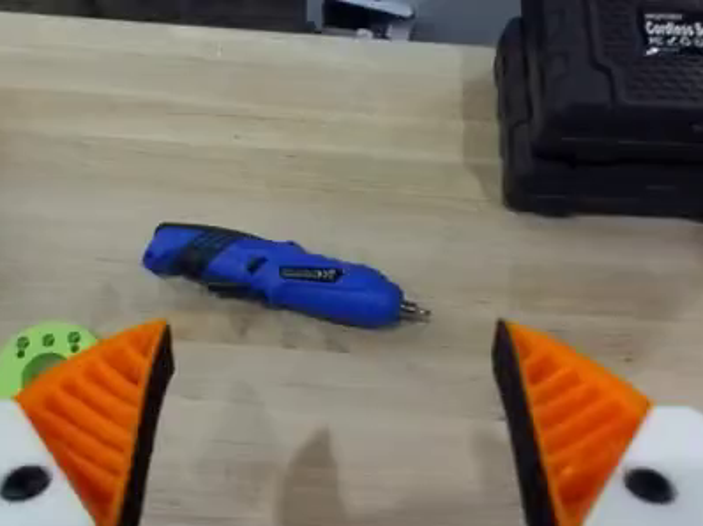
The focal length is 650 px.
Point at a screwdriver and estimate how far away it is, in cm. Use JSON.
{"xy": [278, 278], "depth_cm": 48.7}
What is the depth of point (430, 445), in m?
0.489
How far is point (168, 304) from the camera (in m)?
0.523
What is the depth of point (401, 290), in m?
0.498
